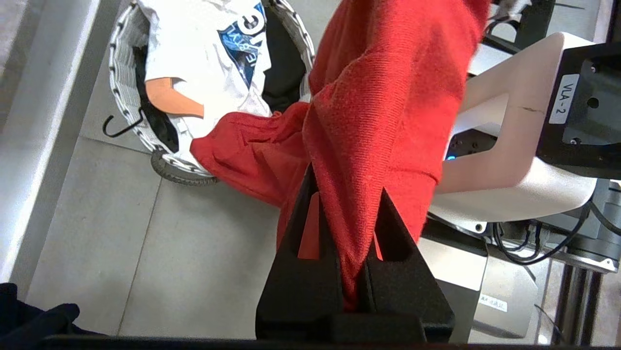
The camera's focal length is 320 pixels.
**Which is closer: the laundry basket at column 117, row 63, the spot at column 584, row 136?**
Looks like the spot at column 584, row 136.

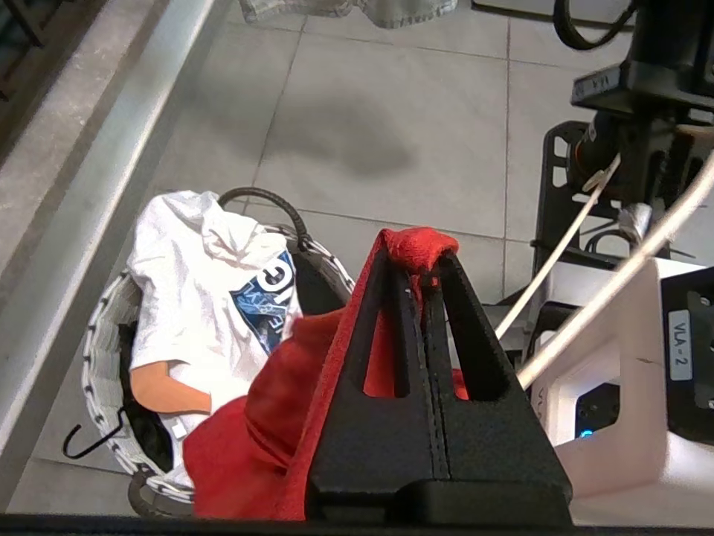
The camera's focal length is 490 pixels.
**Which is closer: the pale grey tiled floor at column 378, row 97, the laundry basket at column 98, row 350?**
Looks like the laundry basket.

